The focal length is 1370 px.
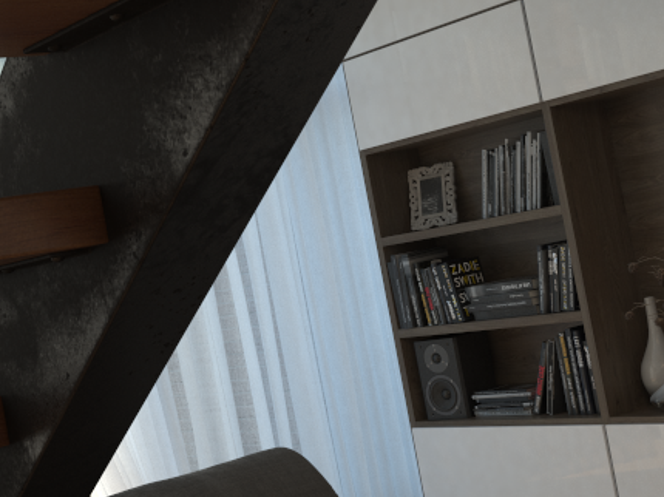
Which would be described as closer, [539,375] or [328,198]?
[539,375]

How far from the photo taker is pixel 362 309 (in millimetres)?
6200

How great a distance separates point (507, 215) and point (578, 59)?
2.24 ft

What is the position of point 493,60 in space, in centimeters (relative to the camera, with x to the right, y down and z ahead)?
(60, -70, 524)

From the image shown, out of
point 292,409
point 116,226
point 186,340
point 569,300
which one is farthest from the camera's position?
point 292,409

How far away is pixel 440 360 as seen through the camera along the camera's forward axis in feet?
18.9

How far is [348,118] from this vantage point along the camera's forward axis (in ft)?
20.6

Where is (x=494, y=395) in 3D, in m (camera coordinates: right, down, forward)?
(0.64, 0.59, 5.60)

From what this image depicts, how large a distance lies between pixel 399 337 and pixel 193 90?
4861mm

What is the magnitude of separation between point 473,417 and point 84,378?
4.57m

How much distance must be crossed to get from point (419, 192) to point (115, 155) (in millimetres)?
4855

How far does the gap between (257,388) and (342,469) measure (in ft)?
2.05

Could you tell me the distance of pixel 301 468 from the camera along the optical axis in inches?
153

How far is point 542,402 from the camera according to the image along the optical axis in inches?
214

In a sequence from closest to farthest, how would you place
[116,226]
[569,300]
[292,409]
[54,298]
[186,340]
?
1. [116,226]
2. [54,298]
3. [569,300]
4. [186,340]
5. [292,409]

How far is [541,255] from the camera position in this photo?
5244 mm

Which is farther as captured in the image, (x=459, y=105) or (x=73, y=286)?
(x=459, y=105)

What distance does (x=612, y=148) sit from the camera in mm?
5300

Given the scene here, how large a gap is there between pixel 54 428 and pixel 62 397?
0.04 m

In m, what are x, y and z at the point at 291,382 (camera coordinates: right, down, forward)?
(-0.18, 0.58, 5.96)

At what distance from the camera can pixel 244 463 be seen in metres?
3.85

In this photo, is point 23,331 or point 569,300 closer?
point 23,331

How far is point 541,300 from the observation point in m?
5.29
